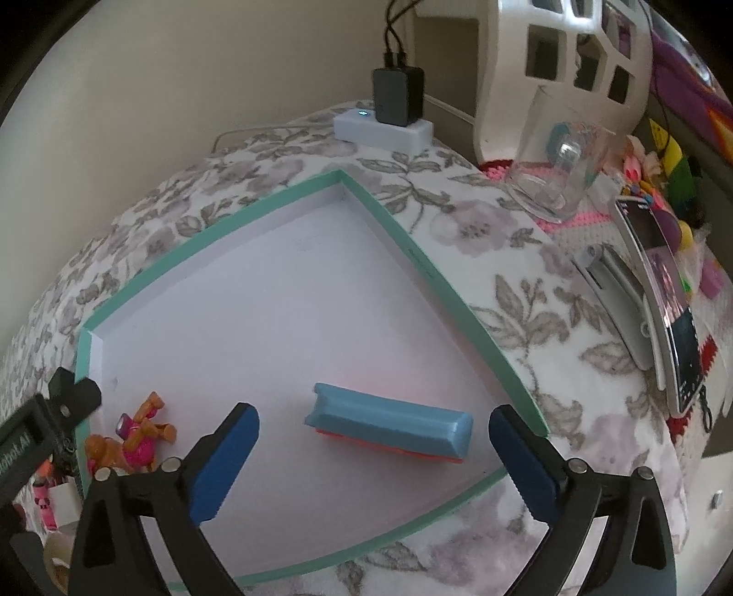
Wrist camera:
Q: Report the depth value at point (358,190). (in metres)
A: I'd say 0.195 m.
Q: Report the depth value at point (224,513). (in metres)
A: I'd say 0.120 m.
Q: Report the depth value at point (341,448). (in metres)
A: I'd say 0.136 m.
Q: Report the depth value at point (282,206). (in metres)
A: I'd say 0.207 m.
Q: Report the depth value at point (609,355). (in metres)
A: I'd say 0.141 m.
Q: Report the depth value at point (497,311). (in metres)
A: I'd say 0.166 m.
